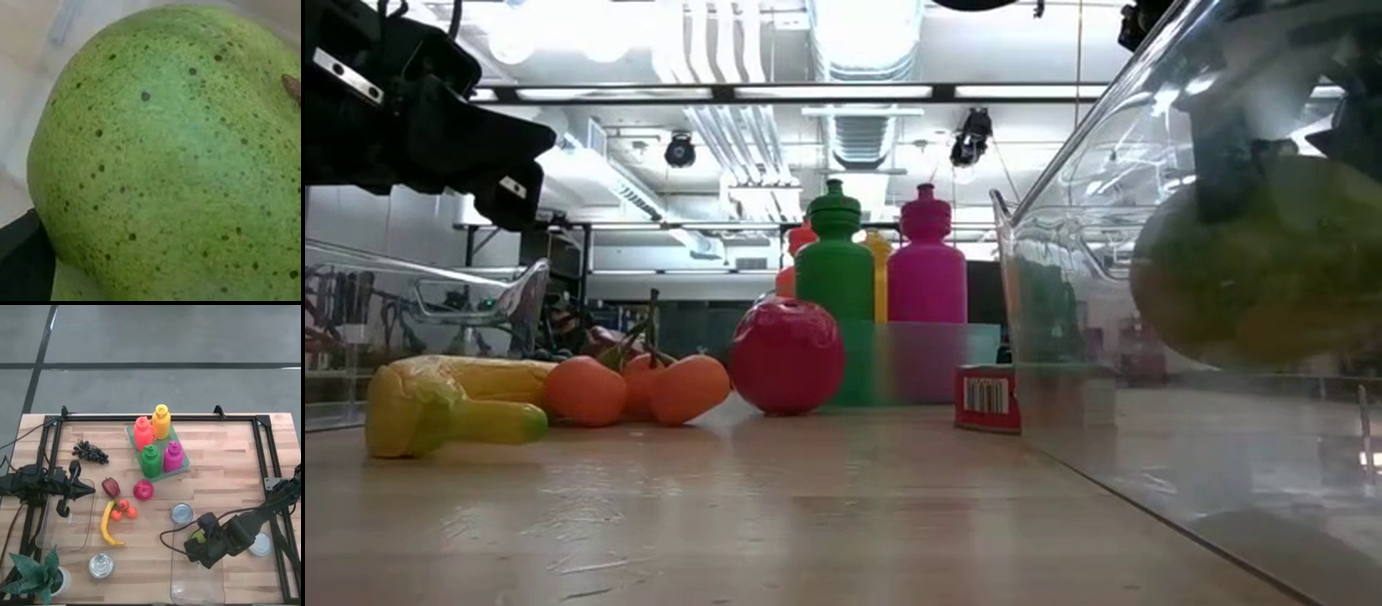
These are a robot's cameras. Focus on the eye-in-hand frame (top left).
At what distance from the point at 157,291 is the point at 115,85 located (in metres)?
0.036

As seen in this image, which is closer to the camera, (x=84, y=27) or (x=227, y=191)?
(x=227, y=191)

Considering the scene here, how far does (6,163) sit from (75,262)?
12.4cm

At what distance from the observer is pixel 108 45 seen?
0.298ft

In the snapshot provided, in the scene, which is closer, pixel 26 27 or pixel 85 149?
pixel 85 149

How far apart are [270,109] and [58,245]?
0.047 m

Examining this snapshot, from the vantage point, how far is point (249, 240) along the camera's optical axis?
0.076 metres

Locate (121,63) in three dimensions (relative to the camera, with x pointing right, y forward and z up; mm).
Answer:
(-5, 86, 15)

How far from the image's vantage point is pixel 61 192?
0.287 feet

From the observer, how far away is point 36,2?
187 mm

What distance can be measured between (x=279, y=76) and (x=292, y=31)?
8.3 cm

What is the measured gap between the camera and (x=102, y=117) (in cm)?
8.4

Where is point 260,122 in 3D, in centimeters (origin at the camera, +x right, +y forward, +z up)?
(1.8, 8.1, 0.5)

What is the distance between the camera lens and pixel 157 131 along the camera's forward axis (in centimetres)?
8.0

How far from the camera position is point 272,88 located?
0.281ft

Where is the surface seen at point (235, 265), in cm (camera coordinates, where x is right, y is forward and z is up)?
(1.4, 7.6, -1.8)

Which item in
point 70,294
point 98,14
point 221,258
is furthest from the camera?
point 98,14

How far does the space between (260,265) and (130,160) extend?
0.027 metres

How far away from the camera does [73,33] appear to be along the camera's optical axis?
7.28 inches

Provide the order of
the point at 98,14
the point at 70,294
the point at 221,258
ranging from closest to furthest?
the point at 221,258 → the point at 70,294 → the point at 98,14

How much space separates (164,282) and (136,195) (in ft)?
0.048

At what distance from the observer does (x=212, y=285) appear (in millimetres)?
77
